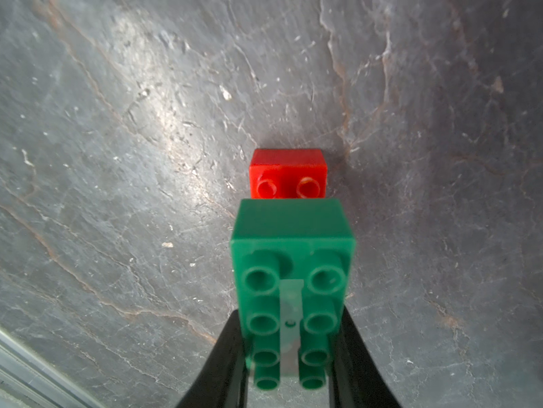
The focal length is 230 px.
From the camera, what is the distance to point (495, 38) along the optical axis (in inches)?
4.80

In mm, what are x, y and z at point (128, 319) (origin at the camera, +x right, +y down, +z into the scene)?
(-125, 94, 210)

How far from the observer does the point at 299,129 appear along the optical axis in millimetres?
146

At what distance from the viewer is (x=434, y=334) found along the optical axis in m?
0.20

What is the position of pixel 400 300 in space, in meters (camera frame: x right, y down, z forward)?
(0.109, 0.075, 0.189)

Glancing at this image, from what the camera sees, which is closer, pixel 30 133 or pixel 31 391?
pixel 30 133

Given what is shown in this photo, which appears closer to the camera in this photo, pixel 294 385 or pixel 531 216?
pixel 531 216

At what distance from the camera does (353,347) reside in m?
0.06

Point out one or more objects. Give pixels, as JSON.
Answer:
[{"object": "red brick", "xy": [288, 169]}, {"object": "green brick", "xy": [292, 230]}]

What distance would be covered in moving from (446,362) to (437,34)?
256mm

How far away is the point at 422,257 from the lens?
17.4cm

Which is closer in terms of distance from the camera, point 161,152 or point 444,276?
point 161,152

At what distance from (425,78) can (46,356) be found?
38.0 centimetres

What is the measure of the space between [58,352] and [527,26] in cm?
42.5

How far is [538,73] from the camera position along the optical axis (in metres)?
0.13

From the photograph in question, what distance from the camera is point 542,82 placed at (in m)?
0.13

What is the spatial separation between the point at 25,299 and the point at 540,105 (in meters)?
0.41

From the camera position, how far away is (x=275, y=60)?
13.3 cm
